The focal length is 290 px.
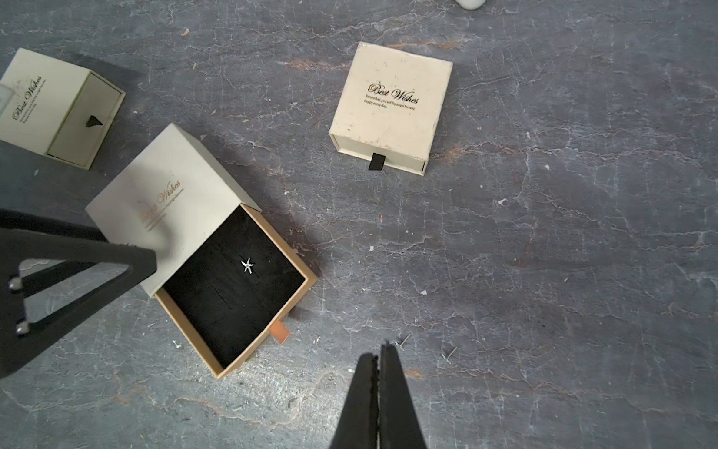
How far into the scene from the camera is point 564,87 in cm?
25.1

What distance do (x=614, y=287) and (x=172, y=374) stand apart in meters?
0.363

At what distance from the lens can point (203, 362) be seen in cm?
25.4

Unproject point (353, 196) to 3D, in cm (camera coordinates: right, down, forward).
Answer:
(-0.4, -2.4, 26.0)

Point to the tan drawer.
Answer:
(306,280)

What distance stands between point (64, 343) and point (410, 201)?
322mm

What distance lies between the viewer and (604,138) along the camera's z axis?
240mm

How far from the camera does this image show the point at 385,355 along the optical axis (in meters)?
0.093

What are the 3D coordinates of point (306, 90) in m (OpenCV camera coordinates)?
(-0.050, -0.123, 0.283)

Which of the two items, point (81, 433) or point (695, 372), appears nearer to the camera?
point (695, 372)

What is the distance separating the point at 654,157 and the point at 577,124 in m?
0.066

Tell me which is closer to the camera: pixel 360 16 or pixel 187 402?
pixel 187 402

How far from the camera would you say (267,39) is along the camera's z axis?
0.298 meters

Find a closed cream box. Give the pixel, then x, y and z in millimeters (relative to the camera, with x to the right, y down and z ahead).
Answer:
[390, 107], at (26, -88, 230)

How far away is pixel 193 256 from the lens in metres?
0.264

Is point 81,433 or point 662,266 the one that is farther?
point 81,433

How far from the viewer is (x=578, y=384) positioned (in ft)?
0.704

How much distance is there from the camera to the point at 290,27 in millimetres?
297

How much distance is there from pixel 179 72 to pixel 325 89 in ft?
0.511
